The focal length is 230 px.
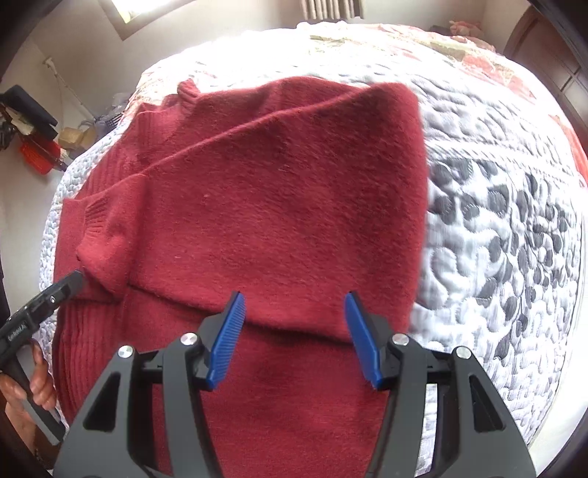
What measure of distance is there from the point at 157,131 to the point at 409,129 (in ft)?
0.809

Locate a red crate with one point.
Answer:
(38,157)

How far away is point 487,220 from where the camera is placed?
118 millimetres

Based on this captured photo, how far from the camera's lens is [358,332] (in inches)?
3.59

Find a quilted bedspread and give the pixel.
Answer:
[495, 228]

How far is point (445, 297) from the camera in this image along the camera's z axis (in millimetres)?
124

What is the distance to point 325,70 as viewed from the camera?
16.7 centimetres

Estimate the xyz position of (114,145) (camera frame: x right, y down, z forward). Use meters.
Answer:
(-0.266, -0.142, 0.227)

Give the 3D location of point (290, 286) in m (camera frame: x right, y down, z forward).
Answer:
(-0.003, 0.029, 0.146)

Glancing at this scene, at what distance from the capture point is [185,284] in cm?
16.7

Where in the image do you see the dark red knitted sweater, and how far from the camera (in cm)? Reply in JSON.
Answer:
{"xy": [279, 191], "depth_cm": 15.7}

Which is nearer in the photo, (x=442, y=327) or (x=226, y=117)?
(x=442, y=327)

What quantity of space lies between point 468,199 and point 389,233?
0.071m

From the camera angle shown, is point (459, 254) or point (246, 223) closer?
point (459, 254)

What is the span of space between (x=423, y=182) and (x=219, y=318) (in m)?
0.133

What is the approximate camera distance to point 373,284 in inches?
5.05

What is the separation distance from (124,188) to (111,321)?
0.489 ft

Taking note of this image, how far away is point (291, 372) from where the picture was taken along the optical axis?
0.133m

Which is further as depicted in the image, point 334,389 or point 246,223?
point 246,223

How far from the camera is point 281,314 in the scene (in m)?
0.143
